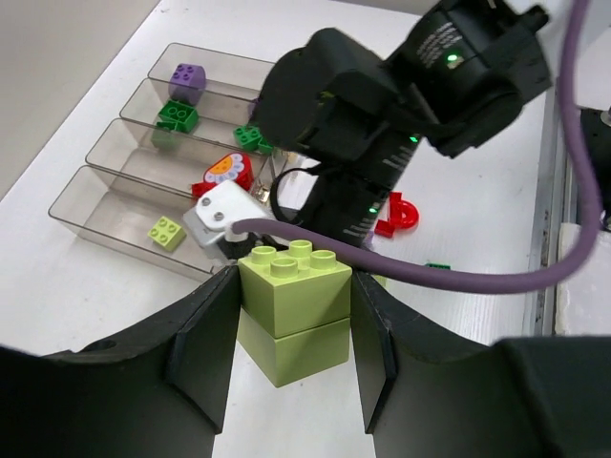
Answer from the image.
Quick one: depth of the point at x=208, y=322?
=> 10.2 centimeters
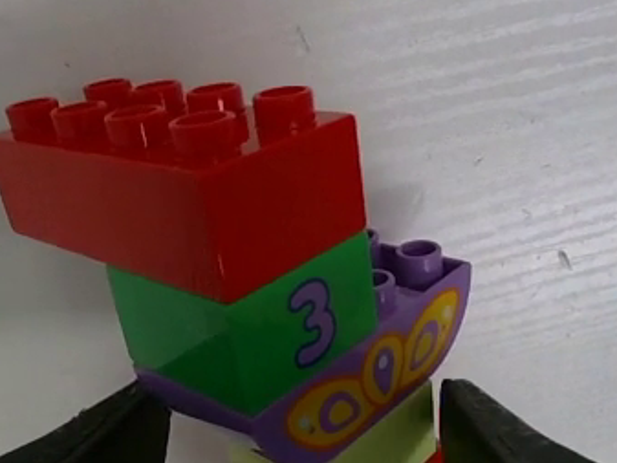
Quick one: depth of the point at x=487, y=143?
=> 16.1 centimeters
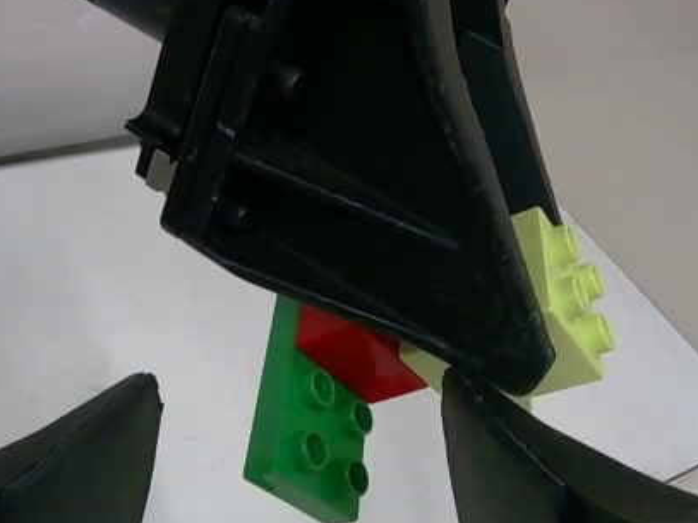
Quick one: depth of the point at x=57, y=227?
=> 62.6 centimeters
